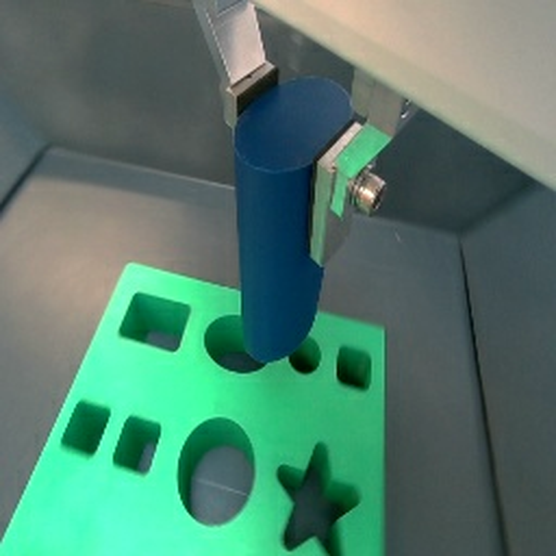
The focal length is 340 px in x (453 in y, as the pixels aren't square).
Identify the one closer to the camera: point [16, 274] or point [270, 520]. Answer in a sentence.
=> Point [270, 520] is nearer the lens.
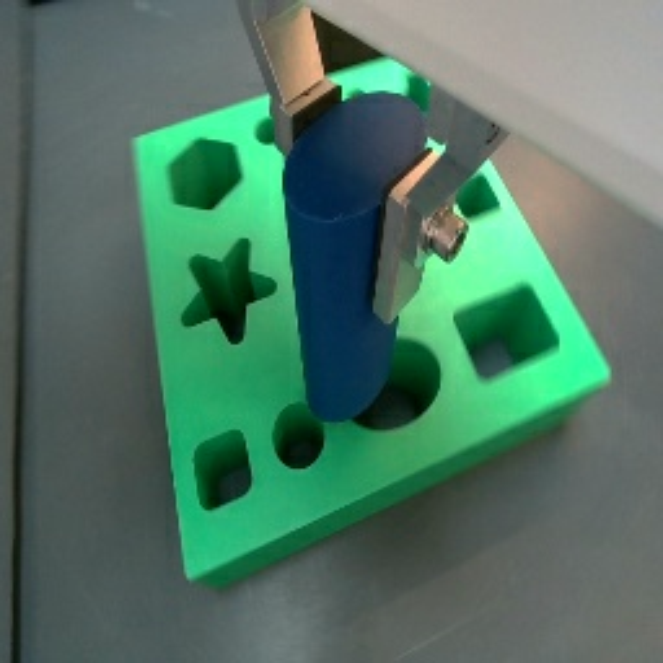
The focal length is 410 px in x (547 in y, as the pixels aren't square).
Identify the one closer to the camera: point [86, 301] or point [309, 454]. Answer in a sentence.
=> Point [309, 454] is nearer the lens.
